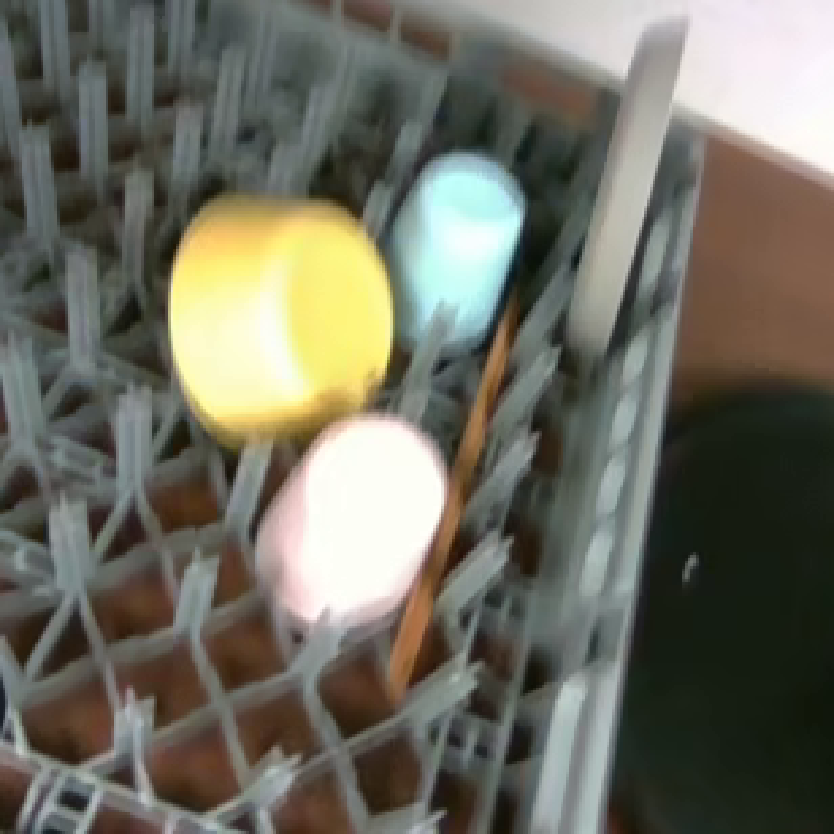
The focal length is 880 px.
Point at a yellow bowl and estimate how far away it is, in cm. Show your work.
Location: (280, 282)
Edges: (280, 199), (280, 434)
Size in pixels = 434 - 199 = 235 px
True size ≈ 10.3 cm
Depth = focal length × true size / size in pixels = 880 × 10.3 / 235 = 38.6 cm
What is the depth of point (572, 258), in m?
0.512
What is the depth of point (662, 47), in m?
0.407
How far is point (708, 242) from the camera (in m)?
0.642
